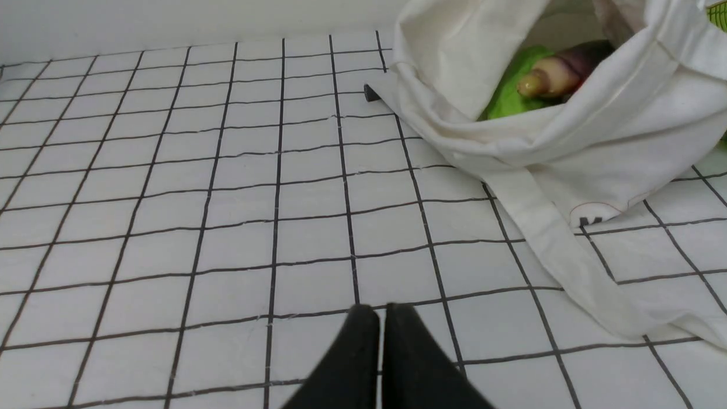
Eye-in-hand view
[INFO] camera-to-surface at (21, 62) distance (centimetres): 52.2
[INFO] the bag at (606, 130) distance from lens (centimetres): 27.0
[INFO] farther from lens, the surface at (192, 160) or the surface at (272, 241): surface at (192, 160)
